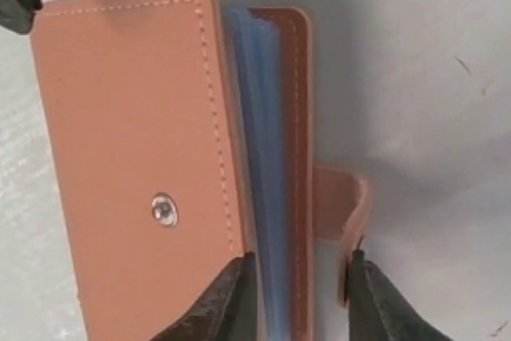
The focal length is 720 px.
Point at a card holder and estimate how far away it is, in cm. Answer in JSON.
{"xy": [137, 61], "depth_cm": 16.4}
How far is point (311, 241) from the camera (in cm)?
19.7
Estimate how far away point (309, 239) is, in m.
0.195
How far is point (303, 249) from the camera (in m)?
0.195
